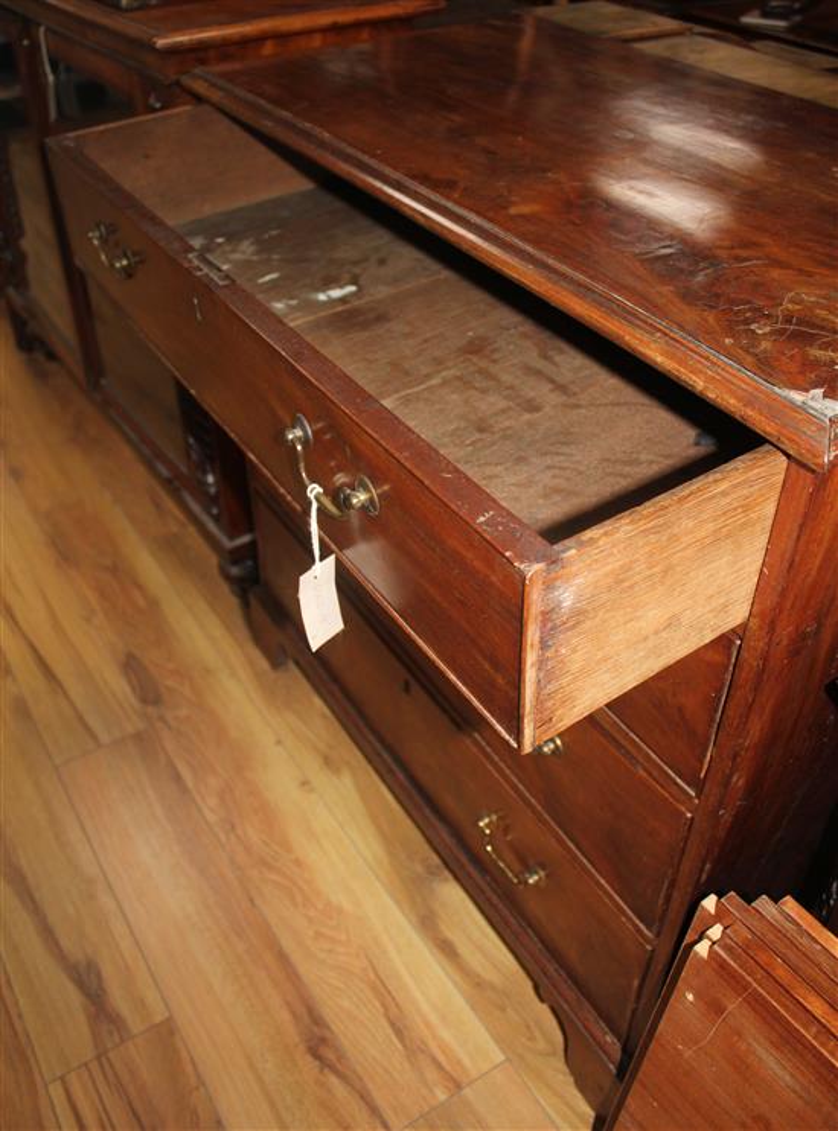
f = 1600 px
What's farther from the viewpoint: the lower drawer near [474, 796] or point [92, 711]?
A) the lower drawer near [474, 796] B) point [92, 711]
B
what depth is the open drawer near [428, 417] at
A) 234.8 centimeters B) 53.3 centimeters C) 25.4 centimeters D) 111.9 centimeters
D
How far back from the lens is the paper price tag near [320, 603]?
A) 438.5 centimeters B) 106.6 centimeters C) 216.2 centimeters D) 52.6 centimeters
B
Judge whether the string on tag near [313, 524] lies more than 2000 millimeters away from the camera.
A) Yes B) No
B
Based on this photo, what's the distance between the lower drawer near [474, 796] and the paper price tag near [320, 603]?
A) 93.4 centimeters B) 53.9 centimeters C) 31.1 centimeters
C
